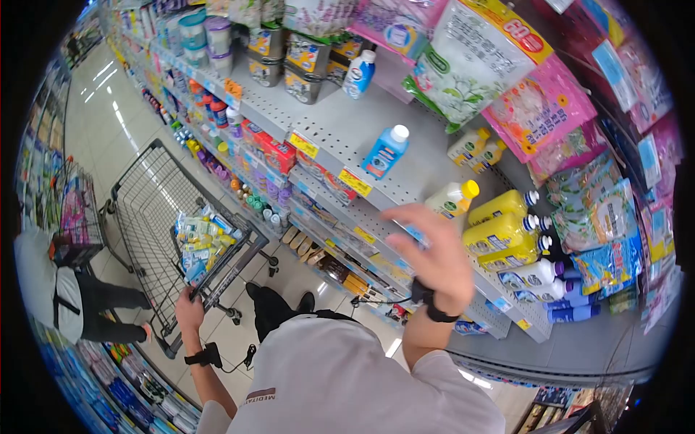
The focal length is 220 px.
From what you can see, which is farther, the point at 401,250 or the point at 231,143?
the point at 231,143

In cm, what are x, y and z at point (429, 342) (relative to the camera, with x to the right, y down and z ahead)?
(14.6, 24.0, 35.1)

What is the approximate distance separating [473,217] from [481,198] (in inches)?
4.85

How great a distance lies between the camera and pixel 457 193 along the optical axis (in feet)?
1.310

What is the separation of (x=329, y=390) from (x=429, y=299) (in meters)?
0.222

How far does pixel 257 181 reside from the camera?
1.058 meters

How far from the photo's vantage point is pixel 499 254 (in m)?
0.433

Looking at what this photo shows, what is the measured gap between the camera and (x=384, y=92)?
60.6 centimetres

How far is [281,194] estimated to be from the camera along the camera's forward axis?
1.013 meters

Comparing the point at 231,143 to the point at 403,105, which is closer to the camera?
the point at 403,105

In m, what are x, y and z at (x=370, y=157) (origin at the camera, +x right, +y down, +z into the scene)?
(0.039, -0.120, 0.448)

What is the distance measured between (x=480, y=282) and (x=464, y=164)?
346 millimetres

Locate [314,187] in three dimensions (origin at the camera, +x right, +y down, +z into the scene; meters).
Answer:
(-0.124, -0.093, 0.726)

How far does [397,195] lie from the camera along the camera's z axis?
49.8 cm

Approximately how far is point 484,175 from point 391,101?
37.9 centimetres

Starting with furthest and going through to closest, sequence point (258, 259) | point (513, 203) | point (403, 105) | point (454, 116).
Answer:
point (258, 259) > point (403, 105) > point (513, 203) > point (454, 116)

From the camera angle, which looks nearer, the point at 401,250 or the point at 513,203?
the point at 401,250

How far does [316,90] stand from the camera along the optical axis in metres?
0.544

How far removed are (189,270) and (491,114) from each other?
4.328 feet

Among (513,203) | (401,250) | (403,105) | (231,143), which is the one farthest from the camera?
(231,143)

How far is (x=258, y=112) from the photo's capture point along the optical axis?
0.528 m

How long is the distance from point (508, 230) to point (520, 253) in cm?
7.3

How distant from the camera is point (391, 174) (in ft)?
1.680
